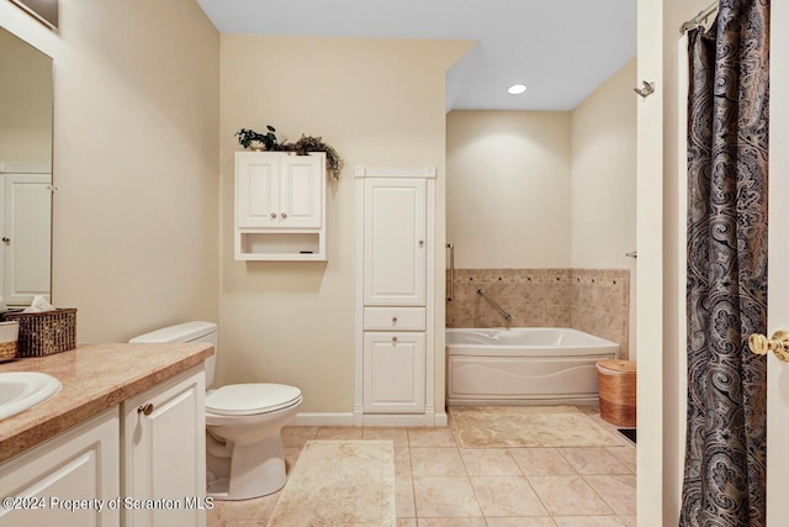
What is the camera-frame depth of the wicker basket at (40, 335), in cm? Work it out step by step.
Edges: (3, 319), (76, 313)
Real span across the line of sight ≈ 21.9 cm
Span in pixels = √((76 − 3)² + (319 − 313)²) = 73 px
Focal length ≈ 410 px
Depth = focal length × real span ÷ span in pixels = 410 × 21.9 ÷ 73 = 123.0 cm
